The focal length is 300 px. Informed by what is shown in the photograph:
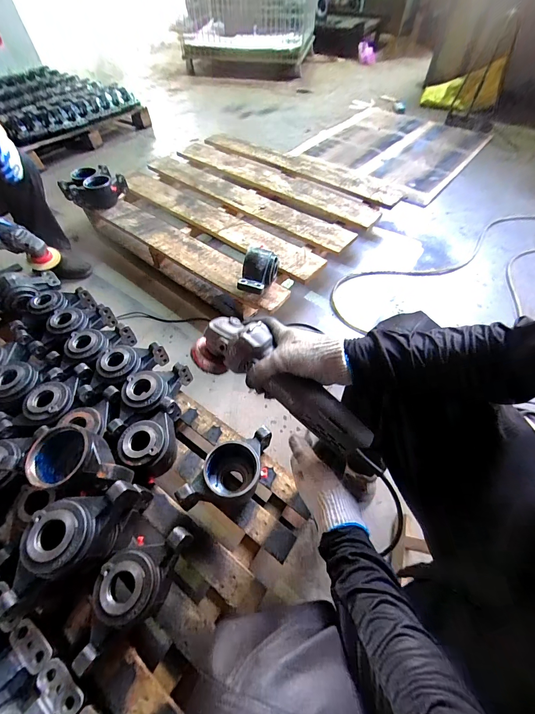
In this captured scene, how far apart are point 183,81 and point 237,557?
226.7 cm

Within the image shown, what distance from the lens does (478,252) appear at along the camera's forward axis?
1.24m

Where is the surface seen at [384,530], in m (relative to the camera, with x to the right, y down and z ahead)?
(0.278, 0.411, 0.701)

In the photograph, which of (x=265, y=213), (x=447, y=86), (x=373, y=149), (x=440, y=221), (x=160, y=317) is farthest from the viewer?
(x=447, y=86)

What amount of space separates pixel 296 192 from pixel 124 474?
121.0cm

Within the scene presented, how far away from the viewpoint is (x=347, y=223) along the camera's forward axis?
46.14 inches

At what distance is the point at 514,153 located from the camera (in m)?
1.69

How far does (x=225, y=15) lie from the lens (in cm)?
171.0

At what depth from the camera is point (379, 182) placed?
1377mm

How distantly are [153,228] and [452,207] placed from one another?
135.7 cm

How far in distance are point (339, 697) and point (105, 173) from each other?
1.55 m

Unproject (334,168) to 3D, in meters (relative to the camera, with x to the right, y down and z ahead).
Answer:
(0.309, -0.869, 1.368)

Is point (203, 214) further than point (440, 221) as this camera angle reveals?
No

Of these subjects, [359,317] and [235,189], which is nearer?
[359,317]

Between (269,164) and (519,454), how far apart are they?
1.40m

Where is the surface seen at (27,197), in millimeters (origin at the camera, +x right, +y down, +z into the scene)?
(-752, -500, 928)

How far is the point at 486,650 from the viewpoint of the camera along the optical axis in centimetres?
28.0

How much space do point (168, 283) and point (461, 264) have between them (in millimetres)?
1165

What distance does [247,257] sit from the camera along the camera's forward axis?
896 millimetres

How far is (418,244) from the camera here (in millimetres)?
1244

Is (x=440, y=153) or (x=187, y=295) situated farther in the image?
(x=440, y=153)

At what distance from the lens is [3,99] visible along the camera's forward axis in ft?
4.81

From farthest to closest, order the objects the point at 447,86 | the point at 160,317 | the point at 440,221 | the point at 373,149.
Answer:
the point at 447,86
the point at 373,149
the point at 440,221
the point at 160,317
